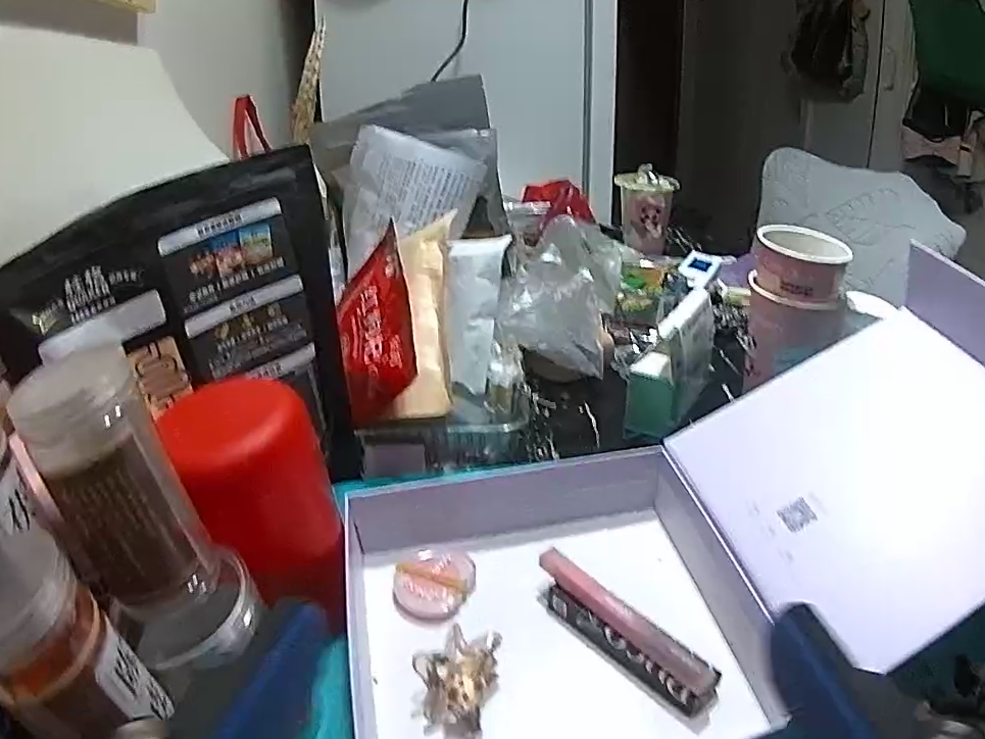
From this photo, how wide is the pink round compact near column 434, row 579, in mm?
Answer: About 52 millimetres.
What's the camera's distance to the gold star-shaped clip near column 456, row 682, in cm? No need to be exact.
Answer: About 31 centimetres.
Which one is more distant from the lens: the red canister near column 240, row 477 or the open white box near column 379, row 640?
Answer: The open white box.
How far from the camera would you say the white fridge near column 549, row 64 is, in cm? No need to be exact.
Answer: About 93 centimetres.
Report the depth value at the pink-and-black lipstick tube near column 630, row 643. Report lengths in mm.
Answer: About 343 millimetres.
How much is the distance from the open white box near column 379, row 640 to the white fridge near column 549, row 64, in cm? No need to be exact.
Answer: About 94 centimetres.
